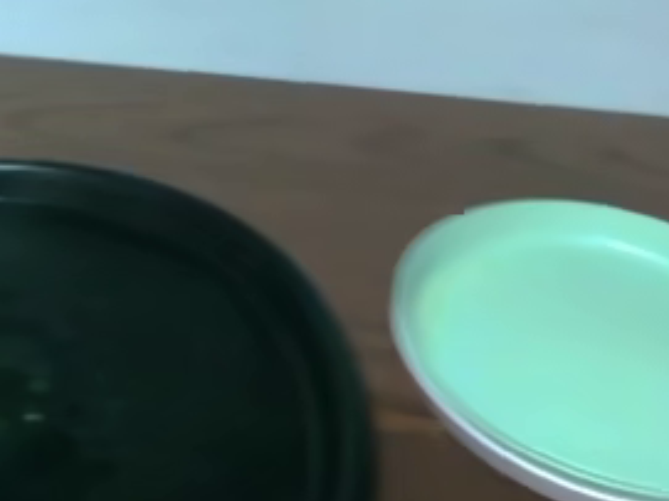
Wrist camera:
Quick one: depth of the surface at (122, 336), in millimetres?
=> The depth is 356mm.
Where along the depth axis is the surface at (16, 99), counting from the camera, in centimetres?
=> 54.7cm, roughly.
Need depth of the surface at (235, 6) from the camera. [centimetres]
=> About 58.6cm from the camera.
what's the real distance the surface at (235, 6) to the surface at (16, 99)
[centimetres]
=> Somewhere around 17.4cm.
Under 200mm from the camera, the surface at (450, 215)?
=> no
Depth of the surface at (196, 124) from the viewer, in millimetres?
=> The camera is 539mm from the surface at (196, 124).
